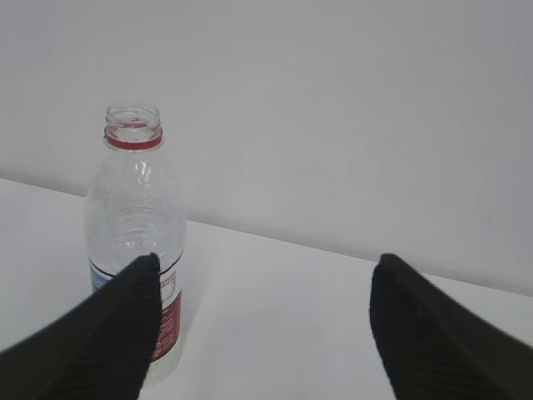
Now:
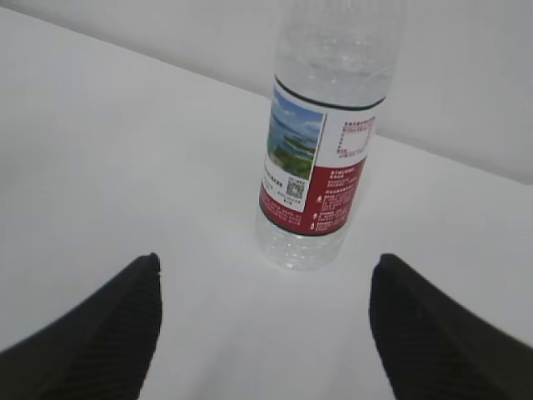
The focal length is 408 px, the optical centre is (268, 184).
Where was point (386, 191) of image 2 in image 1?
[222, 285]
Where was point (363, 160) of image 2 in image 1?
[177, 298]
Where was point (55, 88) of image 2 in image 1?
out of view
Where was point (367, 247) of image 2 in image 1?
[204, 349]
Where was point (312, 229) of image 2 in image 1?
hidden
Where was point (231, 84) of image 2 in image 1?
[76, 190]
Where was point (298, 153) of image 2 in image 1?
hidden
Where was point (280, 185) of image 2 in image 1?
hidden
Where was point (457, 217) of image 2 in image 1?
[278, 299]
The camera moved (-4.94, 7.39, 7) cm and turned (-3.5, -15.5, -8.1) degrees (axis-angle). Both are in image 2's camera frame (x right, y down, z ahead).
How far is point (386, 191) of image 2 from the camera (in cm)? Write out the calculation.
Same point in image 1: (222, 285)
Lens distortion: small
Corrected for the turn = (222, 285) rotated by (3.5, 15.5, 8.1) degrees = (321, 259)
Parallax in y = 259 − 191 = 68 px
Pixels from centre = 259 − 184 = 75 px
Depth = (focal length × move down − pixels from centre × move ahead) / parallax = (408 × 7.39 − 75 × 7) / 68 = (3015.12 − 525) / 68 = 2490.12 / 68 = 36.6 cm
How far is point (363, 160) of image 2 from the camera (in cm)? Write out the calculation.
Same point in image 1: (177, 298)
Lens distortion: small
Corrected for the turn = (177, 298) rotated by (3.5, 15.5, 8.1) degrees = (276, 263)
Parallax in y = 263 − 160 = 103 px
Pixels from centre = 263 − 184 = 79 px
Depth = (focal length × move down − pixels from centre × move ahead) / parallax = (408 × 7.39 − 79 × 7) / 103 = (3015.12 − 553) / 103 = 2462.12 / 103 = 23.9 cm
